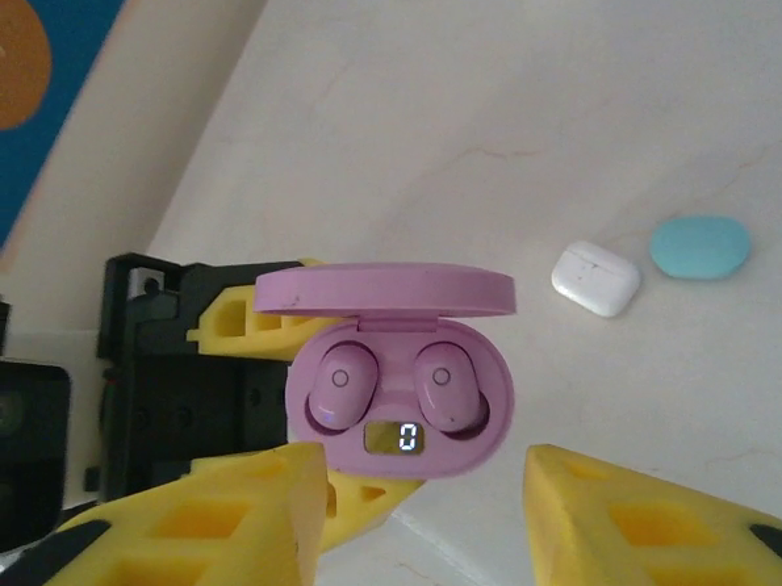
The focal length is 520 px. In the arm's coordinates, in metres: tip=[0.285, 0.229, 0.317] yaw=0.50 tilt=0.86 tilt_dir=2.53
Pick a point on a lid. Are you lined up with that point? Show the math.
Lid: at (381, 289)
Spot straight below the gripper: (488, 461)
Gap right in the image ≈ -0.007 m
Gap up in the image ≈ 0.032 m
Image right, in the arm's axes = (cos(yaw), sin(yaw)) = (cos(0.50), sin(0.50)) = (0.878, 0.479)
Image up, in the arm's axes = (-sin(yaw), cos(yaw)) = (-0.479, 0.878)
Move = gap right * image right + gap up * image up = -0.007 * (0.878, 0.479) + 0.032 * (-0.479, 0.878) = (-0.021, 0.025) m
Target = tip + move = (0.285, 0.229) + (-0.021, 0.025) = (0.264, 0.254) m
Distance to move = sqrt((-0.021)^2 + 0.025^2) = 0.033 m
Lined up (within 0.02 m)? 0.033 >= 0.02, so no
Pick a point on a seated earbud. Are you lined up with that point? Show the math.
Seated earbud: at (348, 373)
Spot straight below the gripper: (488, 461)
Gap right in the image ≈ -0.030 m
Gap up in the image ≈ 0.020 m
Image right, in the arm's axes = (cos(yaw), sin(yaw)) = (cos(0.50), sin(0.50)) = (0.878, 0.479)
Image up, in the arm's axes = (-sin(yaw), cos(yaw)) = (-0.479, 0.878)
Move = gap right * image right + gap up * image up = -0.030 * (0.878, 0.479) + 0.020 * (-0.479, 0.878) = (-0.036, 0.003) m
Target = tip + move = (0.285, 0.229) + (-0.036, 0.003) = (0.249, 0.232) m
Distance to move = sqrt((-0.036)^2 + 0.003^2) = 0.036 m
Lined up (within 0.02 m)? 0.036 >= 0.02, so no
